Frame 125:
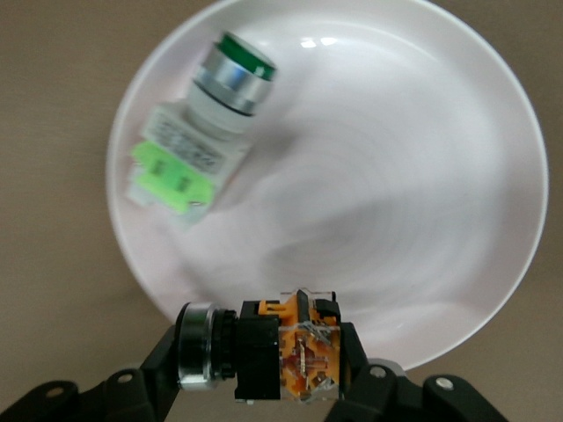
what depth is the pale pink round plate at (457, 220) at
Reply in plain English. Roughly 153 millimetres.
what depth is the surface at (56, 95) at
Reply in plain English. Around 161 millimetres.
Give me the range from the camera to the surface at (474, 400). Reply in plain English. Maybe 95 millimetres.
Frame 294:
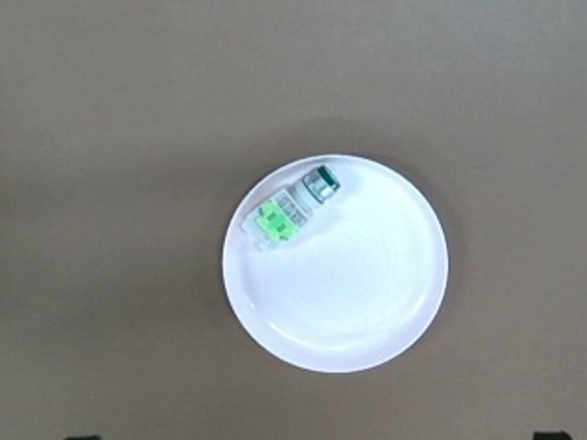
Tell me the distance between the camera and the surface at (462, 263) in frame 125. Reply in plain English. Maybe 158 millimetres.
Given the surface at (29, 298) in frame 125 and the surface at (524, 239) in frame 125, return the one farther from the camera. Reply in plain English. It's the surface at (29, 298) in frame 125.
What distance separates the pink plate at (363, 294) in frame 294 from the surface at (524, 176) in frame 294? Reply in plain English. They're about 167 millimetres apart.
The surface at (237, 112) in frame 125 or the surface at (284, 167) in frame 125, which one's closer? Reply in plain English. Should be the surface at (237, 112) in frame 125.
